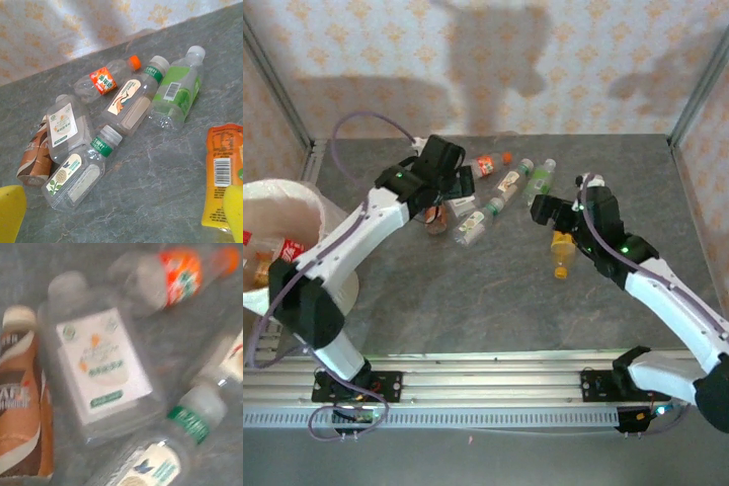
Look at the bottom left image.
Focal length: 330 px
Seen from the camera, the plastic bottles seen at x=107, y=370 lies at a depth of 293 mm.
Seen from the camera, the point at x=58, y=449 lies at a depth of 312 mm.
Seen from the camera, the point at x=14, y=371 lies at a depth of 278 mm.
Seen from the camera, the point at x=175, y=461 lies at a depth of 274 mm.
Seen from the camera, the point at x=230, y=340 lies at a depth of 321 mm.
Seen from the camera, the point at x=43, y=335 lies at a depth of 297 mm.
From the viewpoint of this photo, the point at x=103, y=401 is 282 mm away.
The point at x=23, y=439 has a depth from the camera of 252 mm.
